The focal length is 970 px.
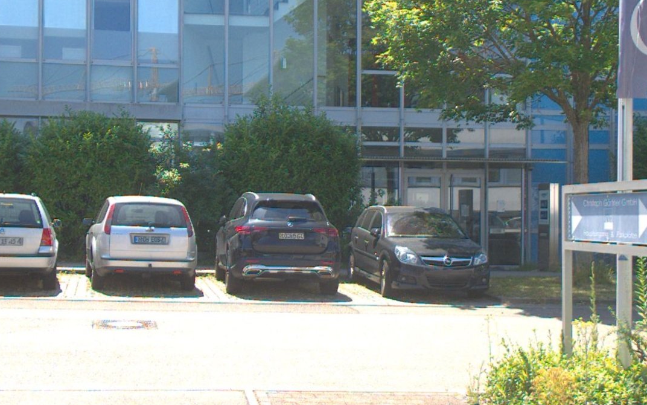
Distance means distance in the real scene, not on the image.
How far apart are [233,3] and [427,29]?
49.0ft

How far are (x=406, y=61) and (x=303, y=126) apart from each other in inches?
121

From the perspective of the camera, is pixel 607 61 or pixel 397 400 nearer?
pixel 397 400

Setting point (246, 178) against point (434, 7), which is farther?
point (246, 178)

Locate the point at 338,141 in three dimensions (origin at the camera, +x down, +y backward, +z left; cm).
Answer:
(-133, -2245, -35)

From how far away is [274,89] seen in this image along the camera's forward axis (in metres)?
26.0

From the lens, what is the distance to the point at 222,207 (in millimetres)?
21450

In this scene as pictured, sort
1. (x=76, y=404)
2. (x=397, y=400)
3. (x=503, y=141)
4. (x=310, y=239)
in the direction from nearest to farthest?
1. (x=76, y=404)
2. (x=397, y=400)
3. (x=310, y=239)
4. (x=503, y=141)

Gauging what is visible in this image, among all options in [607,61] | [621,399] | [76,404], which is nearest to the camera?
[621,399]

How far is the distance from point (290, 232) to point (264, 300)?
1203 millimetres

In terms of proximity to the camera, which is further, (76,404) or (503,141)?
(503,141)

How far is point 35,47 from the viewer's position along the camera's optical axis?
24733mm

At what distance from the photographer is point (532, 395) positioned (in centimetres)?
751

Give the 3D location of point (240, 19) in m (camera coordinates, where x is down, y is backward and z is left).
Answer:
(-4.70, -26.21, 2.24)

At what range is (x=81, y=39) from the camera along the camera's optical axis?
25.0 m

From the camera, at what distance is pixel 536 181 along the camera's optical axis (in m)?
27.3

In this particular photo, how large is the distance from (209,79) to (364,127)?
496 centimetres

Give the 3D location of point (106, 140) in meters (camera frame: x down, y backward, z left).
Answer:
(-1.29, -21.02, 4.71)

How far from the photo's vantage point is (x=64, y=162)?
68.2ft

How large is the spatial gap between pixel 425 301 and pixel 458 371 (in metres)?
6.04

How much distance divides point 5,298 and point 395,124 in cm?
1460

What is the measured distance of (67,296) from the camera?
47.9 ft

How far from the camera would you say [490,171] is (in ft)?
100
